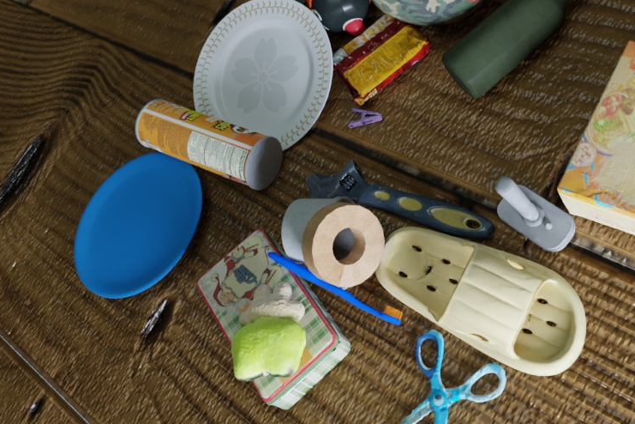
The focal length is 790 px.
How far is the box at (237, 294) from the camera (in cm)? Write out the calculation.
Edges: (222, 257), (315, 385)
Physical size across the view ≈ 19.2 cm
Size in pixels = √((315 − 222)² + (385 − 257)²) = 158 px
Depth = focal length × physical size ÷ size in pixels = 790 × 19.2 ÷ 158 = 96.0 cm
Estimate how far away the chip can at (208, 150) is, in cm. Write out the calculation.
Edges: (136, 120), (279, 169)
Physical size across the view ≈ 21.5 cm
Size in pixels = √((279 − 136)² + (169 − 120)²) = 151 px
Depth = focal length × physical size ÷ size in pixels = 790 × 21.5 ÷ 151 = 112.5 cm
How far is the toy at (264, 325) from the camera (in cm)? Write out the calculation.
Edges: (266, 285), (266, 376)
Physical size across the view ≈ 10.3 cm
Size in pixels = 376 − 285 = 91 px
Depth = focal length × physical size ÷ size in pixels = 790 × 10.3 ÷ 91 = 89.4 cm
